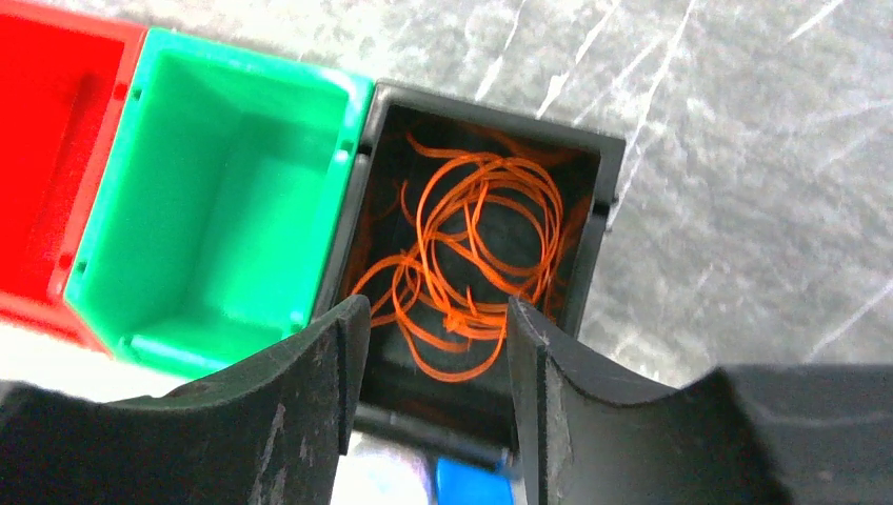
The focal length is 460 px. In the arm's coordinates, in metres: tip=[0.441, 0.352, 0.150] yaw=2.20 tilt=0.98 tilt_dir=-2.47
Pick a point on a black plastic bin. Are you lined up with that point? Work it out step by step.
Black plastic bin: at (451, 418)
Going straight down, the gripper lands at: (461, 304)
Offset right in the picture: about -0.006 m
Offset up in the picture: about -0.064 m
Picture right, in the arm's axes = (cos(yaw), sin(yaw)) = (cos(2.20), sin(2.20)) = (-0.589, 0.808)
Picture up, in the arm's axes = (-sin(yaw), cos(yaw)) = (-0.808, -0.589)
Move = offset right * picture right + offset up * picture up = -0.006 * (-0.589, 0.808) + (-0.064) * (-0.808, -0.589) = (0.055, 0.033) m
Target = tip + move = (0.441, 0.352) + (0.055, 0.033) = (0.496, 0.385) m
Distance to move = sqrt(0.055^2 + 0.033^2) = 0.064 m
Lined up (within 0.02 m)? 0.064 >= 0.02, so no
